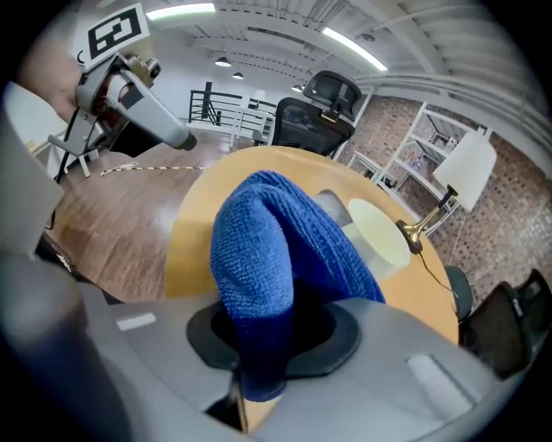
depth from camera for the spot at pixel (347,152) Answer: 3.150 m
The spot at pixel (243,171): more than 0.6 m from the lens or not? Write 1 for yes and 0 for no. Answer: 0
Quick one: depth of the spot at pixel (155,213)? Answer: 0.971 m
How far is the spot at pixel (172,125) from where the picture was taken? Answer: 0.089 m
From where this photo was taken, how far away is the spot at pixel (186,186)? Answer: 1.319 m
